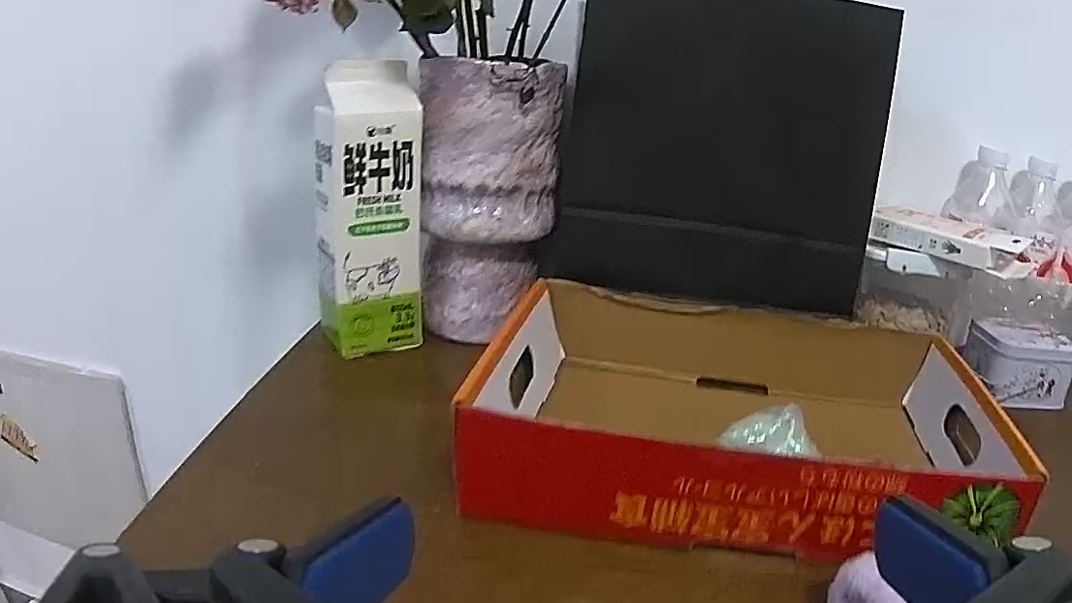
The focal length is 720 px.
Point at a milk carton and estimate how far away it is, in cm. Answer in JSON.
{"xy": [370, 116], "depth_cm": 49.6}
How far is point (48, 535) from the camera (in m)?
0.820
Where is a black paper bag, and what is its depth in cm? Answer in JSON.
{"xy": [726, 121], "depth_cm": 54.8}
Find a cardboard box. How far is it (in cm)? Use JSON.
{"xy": [597, 405], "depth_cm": 52.8}
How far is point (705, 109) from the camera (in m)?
0.545
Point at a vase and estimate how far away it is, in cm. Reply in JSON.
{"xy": [489, 116], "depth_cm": 52.8}
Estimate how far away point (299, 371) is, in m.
0.518
